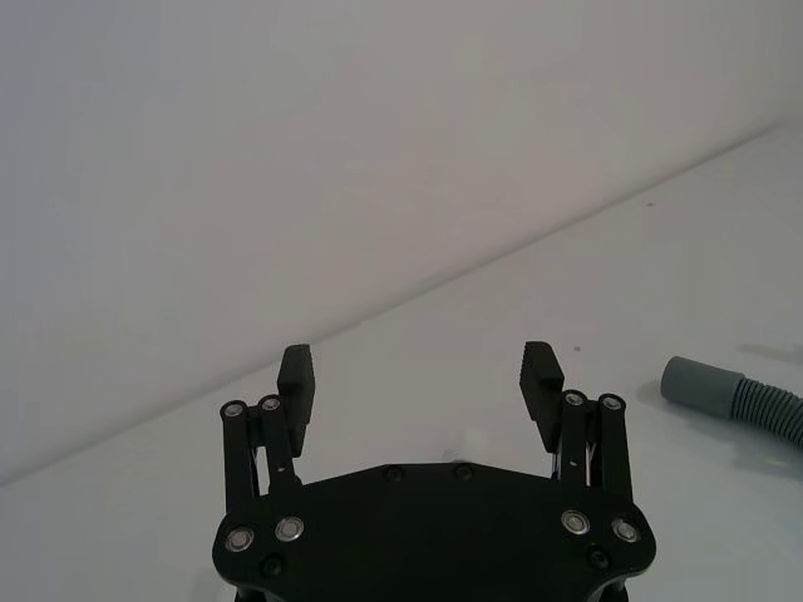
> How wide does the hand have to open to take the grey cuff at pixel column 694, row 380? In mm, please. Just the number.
25
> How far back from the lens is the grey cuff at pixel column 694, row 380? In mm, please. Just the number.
283
